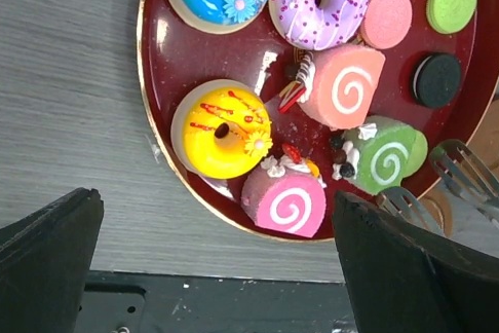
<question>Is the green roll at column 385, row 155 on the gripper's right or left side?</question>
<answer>right</answer>
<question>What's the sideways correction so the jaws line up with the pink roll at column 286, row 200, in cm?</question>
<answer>4.9 centimeters right</answer>
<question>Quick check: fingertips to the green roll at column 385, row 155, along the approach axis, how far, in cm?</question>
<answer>10.9 centimeters</answer>
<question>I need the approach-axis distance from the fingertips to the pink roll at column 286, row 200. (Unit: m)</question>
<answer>0.075 meters</answer>
